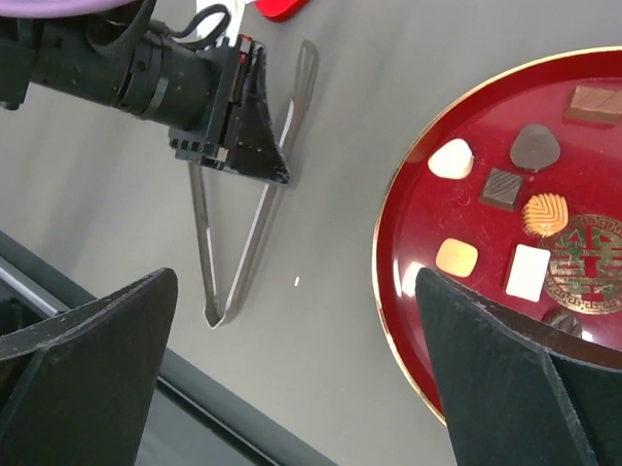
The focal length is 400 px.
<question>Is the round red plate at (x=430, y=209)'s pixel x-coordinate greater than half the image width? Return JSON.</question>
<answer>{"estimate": "yes"}</answer>
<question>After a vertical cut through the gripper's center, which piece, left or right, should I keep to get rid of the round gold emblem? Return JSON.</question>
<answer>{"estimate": "left"}</answer>
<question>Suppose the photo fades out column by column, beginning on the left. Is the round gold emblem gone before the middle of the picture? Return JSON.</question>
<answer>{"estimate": "no"}</answer>
